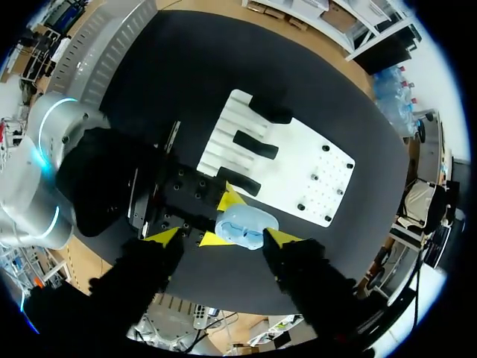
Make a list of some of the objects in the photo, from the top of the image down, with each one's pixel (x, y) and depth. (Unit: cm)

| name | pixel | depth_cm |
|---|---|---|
| black curved block | [271, 111] | 22.3 |
| black curved block | [241, 138] | 22.6 |
| white perforated board | [308, 178] | 26.3 |
| black curved block | [237, 179] | 23.5 |

